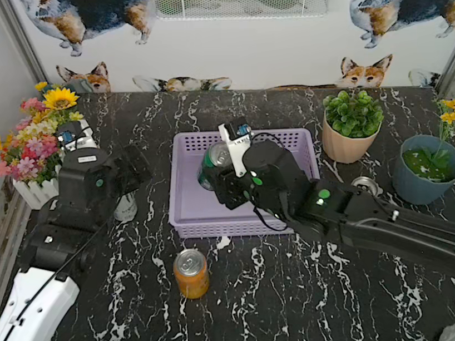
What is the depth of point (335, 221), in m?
0.542
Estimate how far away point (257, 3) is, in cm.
98.2
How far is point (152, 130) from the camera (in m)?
1.156
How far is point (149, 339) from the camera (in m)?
0.811
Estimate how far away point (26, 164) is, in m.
0.857
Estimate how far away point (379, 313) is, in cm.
84.3
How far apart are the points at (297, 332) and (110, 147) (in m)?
0.649
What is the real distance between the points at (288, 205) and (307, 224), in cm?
3.8
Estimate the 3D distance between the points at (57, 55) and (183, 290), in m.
0.735
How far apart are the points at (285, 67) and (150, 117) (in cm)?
41.9
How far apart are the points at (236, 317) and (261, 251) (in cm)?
15.1
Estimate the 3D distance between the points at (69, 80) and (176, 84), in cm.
31.6
